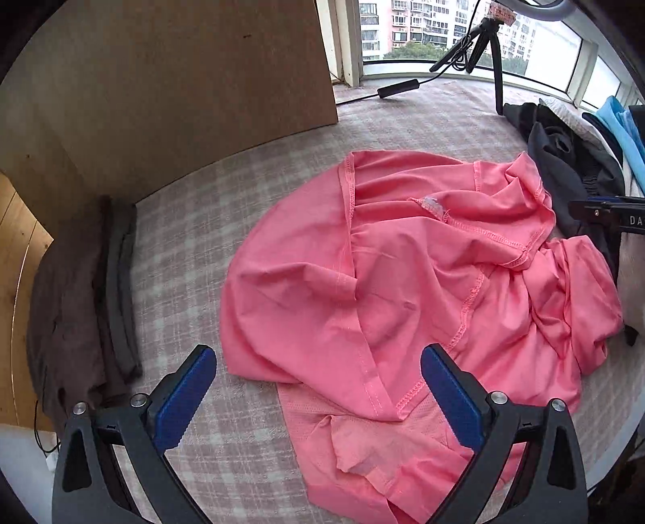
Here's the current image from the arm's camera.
<question>Is the crumpled pink T-shirt @ 404,283 at a shallower depth than the checked bedspread @ 202,250? (yes/no)</question>
<answer>yes</answer>
<question>Is the wooden panel @ 182,81 at a shallower depth than the surface at 206,361? (yes/no)</question>
<answer>no</answer>
<question>Is the surface at 478,115 at a shallower depth than the surface at 140,323? (yes/no)</question>
<answer>no</answer>
